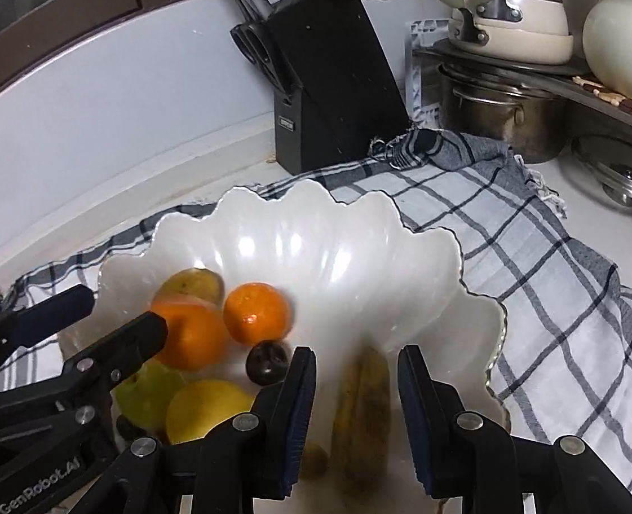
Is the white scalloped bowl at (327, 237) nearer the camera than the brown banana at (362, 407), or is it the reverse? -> I'd say the brown banana.
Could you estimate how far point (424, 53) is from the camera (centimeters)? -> Close to 40.2 centimeters.
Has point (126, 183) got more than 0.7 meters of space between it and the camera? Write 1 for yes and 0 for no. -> 0
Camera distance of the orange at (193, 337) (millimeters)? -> Estimated at 175 millimeters.
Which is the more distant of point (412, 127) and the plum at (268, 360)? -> That would be point (412, 127).
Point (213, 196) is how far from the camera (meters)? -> About 0.424 meters.
